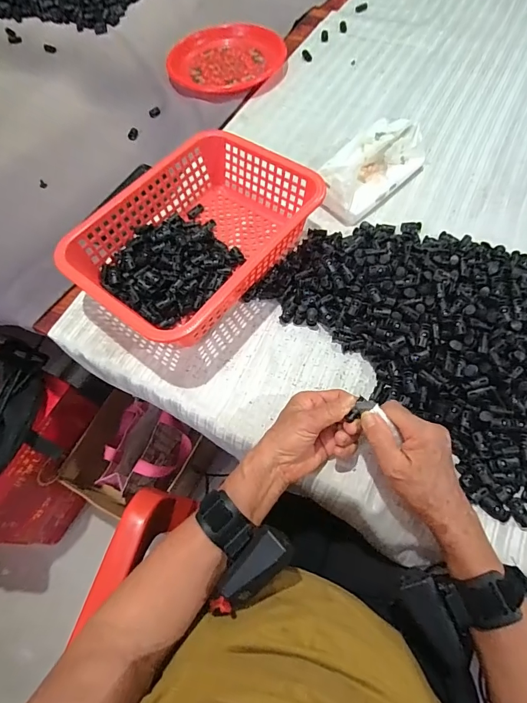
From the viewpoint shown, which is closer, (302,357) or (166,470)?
(302,357)

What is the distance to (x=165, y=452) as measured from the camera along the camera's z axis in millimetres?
834

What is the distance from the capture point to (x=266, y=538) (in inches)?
13.37

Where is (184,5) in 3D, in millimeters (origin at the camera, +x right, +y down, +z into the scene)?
(-176, -768, 859)

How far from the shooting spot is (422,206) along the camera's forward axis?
1.822ft

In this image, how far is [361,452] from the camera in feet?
1.351

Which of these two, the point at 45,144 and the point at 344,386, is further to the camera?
the point at 45,144

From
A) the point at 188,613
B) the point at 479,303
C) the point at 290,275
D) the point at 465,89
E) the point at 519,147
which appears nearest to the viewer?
the point at 188,613

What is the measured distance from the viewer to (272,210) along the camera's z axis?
557mm

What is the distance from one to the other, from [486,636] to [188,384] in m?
0.360

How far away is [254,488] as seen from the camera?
0.368 m

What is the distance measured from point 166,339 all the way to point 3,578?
768 millimetres

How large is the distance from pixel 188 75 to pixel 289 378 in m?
0.640

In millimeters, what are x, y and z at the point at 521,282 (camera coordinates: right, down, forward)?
(298, -79, 447)

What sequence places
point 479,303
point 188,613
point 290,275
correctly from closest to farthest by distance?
point 188,613
point 479,303
point 290,275

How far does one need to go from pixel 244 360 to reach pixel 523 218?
428mm

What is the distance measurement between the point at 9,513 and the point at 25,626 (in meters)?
0.292

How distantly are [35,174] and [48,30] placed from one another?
467 mm

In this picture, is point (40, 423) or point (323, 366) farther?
point (40, 423)

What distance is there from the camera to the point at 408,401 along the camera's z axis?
0.413 m

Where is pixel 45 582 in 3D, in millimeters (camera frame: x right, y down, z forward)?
(-455, 482, 807)

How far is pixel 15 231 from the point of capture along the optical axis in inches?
22.94

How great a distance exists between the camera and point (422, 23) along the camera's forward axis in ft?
2.521
